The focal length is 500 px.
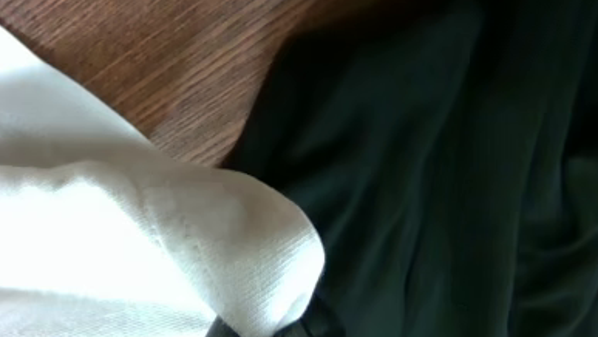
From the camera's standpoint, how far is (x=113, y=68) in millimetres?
144

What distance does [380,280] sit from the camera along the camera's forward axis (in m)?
0.20

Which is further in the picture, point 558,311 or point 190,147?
point 558,311

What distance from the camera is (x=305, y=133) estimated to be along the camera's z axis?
0.510 ft

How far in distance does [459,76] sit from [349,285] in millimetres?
85

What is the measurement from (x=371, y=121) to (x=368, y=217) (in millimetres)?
38

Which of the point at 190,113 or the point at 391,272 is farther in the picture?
the point at 391,272

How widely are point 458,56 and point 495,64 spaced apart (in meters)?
0.01

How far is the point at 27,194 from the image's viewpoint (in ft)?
0.44

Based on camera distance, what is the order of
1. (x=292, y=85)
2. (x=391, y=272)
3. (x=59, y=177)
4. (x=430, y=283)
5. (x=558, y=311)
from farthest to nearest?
(x=558, y=311) → (x=430, y=283) → (x=391, y=272) → (x=292, y=85) → (x=59, y=177)

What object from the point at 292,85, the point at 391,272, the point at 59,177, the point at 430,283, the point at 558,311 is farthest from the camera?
the point at 558,311

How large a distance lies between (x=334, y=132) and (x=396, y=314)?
9.9 centimetres

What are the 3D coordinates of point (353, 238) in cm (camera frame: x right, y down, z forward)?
(1.9, 2.5, 18.0)

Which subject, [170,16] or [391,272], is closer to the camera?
[170,16]

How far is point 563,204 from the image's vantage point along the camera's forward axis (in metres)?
0.21

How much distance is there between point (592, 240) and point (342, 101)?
14.4 cm

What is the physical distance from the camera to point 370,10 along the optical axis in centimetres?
15.7

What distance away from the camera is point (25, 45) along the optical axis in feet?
0.44

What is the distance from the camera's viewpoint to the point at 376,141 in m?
0.16

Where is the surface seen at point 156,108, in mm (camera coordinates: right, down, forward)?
(-45, -19, 154)

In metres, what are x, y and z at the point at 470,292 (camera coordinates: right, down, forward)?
(0.074, 0.053, 0.224)

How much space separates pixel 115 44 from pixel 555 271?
21.0 centimetres

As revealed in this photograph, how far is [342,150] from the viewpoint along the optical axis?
0.525 ft
